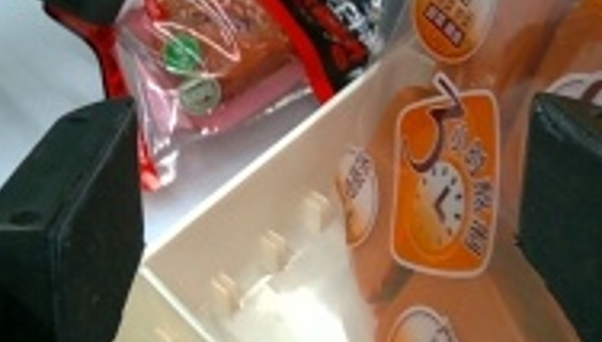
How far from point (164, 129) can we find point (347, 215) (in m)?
0.099

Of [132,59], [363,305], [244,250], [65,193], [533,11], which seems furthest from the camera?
[132,59]

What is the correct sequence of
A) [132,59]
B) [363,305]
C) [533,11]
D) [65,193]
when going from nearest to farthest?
[65,193], [533,11], [363,305], [132,59]

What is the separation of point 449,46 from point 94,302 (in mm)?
145

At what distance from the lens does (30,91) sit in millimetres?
345

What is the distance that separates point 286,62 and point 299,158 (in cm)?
7.5

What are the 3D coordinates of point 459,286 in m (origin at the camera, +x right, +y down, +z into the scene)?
(0.041, 0.029, 0.186)

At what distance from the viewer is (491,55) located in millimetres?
182

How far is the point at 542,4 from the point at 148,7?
0.187 meters

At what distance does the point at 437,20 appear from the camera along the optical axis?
20.5 centimetres

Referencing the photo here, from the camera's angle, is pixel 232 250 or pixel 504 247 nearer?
pixel 504 247

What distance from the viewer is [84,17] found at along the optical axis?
29.7 cm

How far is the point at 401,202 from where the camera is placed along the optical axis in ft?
0.704

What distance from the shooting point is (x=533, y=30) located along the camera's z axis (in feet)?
0.545

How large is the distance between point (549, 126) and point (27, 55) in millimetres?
329

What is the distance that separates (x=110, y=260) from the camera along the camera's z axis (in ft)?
0.283

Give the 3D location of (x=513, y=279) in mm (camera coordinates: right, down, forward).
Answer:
(49, 25, 168)

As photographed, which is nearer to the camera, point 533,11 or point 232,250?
point 533,11

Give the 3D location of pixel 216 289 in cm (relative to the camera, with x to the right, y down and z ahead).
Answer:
(-3.0, 4.0, 24.6)

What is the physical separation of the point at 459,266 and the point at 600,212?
10.5cm

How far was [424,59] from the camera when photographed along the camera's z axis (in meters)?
0.209

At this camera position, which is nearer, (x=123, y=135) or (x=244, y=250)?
(x=123, y=135)

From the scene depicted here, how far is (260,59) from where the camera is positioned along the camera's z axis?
0.306 metres
